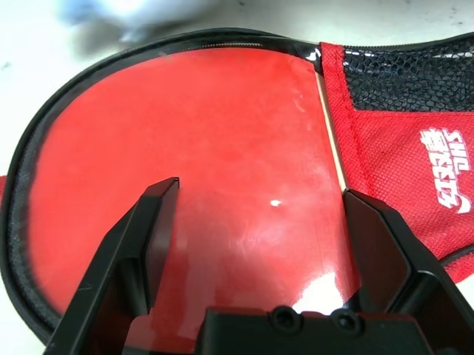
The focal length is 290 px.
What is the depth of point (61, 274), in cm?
13.1
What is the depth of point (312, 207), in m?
0.128
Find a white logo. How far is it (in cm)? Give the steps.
Pixel: (445, 146)
Edges: (439, 130), (463, 212)
Size in the image = √((463 - 439)² + (212 - 130)²) = 85 px
Real size ≈ 4.1 cm
Distance from the camera = focal length × real size / size in the image = 290 × 4.1 / 85 = 14.0 cm
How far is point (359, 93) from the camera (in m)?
0.157
